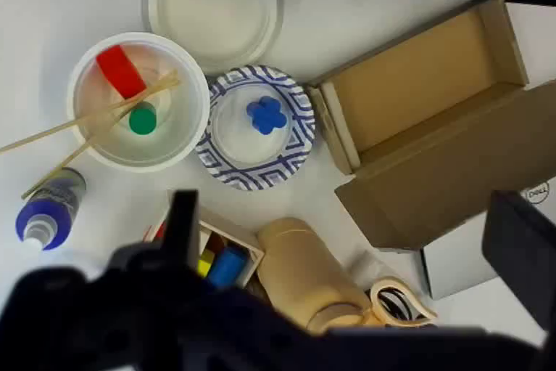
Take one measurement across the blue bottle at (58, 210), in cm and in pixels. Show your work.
Real span ≈ 4.6 cm
Edge pixels: (30, 196), (74, 218)
Span in pixels = √((74 - 30)² + (218 - 196)²) = 49 px
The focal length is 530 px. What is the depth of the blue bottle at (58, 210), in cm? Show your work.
Depth = focal length · real span / span in pixels = 530 · 4.6 / 49 = 49.8 cm
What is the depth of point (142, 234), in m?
0.675
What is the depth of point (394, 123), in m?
0.696
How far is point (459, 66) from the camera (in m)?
0.693
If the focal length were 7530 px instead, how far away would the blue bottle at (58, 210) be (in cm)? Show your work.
Depth = focal length · real span / span in pixels = 7530 · 4.6 / 49 = 706.9 cm
